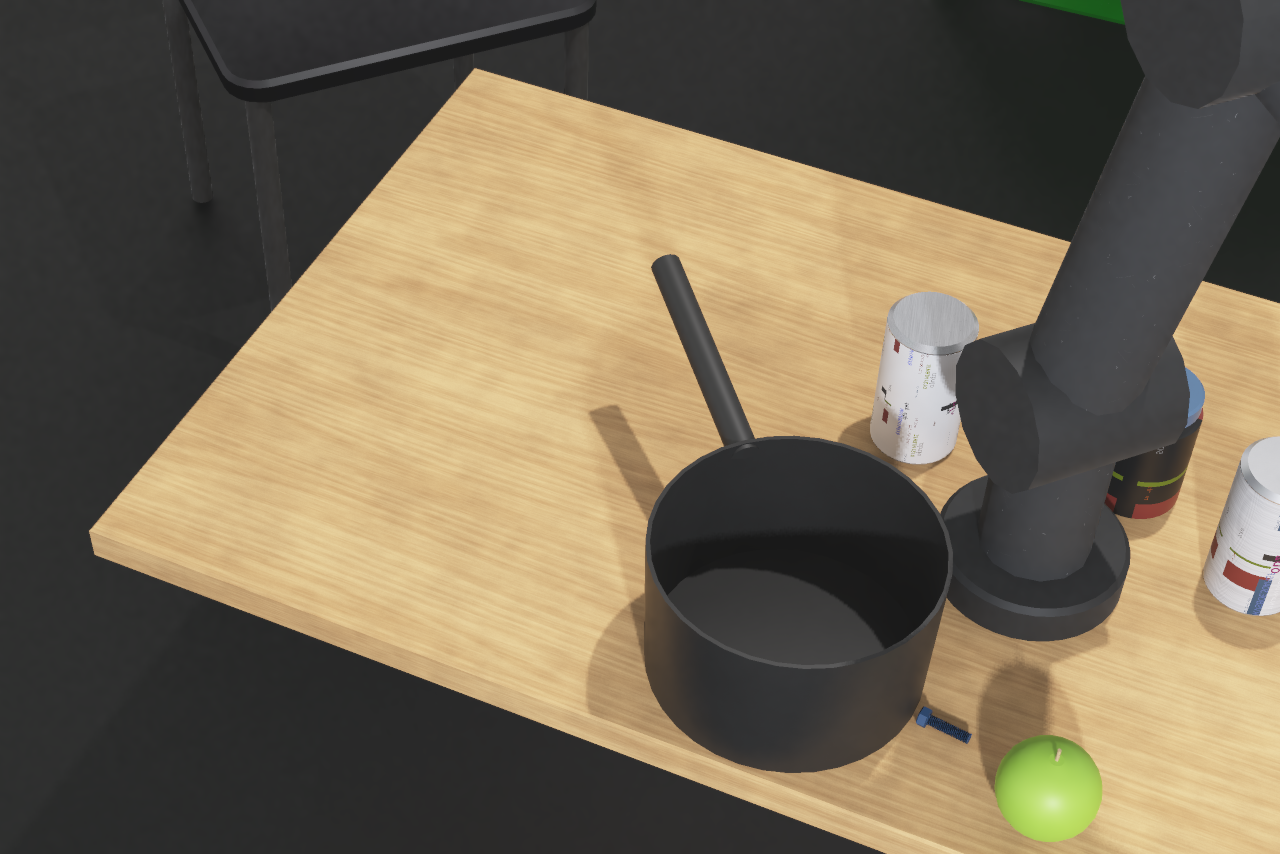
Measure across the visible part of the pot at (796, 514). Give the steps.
Actual size ≈ 19.2 cm
Endpoints: (652, 511), (941, 518)
Size in pixels = √((941 − 652)² + (518 − 511)²) = 289 px
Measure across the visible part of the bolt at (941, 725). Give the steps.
Actual size ≈ 3.7 cm
Endpoints: (918, 714), (969, 739)
Size in pixels = √((969 − 918)² + (739 − 714)²) = 57 px
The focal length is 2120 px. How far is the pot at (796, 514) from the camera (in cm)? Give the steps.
Distance from the camera = focal length × actual size ÷ size in pixels = 2120 × 19.2 ÷ 289 = 140.8 cm
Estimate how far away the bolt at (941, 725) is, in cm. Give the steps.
Distance from the camera = focal length × actual size ÷ size in pixels = 2120 × 3.7 ÷ 57 = 137.6 cm
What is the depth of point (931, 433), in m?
1.558
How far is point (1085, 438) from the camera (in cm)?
134.2
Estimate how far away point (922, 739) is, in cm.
141.0
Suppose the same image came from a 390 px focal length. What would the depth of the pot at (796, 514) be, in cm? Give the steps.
Distance from the camera = focal length × actual size ÷ size in pixels = 390 × 19.2 ÷ 289 = 25.9 cm
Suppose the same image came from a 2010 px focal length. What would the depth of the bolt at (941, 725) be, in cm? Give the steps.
Distance from the camera = focal length × actual size ÷ size in pixels = 2010 × 3.7 ÷ 57 = 130.5 cm
